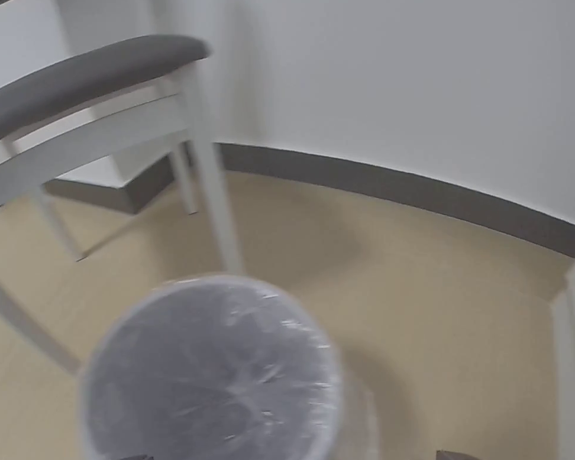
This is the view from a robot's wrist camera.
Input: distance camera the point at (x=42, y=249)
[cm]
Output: 77.0 cm
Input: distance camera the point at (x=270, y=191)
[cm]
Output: 86.8 cm
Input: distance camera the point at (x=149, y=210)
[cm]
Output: 84.7 cm
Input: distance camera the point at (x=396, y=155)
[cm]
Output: 73.8 cm
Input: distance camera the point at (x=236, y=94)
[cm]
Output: 81.8 cm
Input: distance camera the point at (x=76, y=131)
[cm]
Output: 27.1 cm
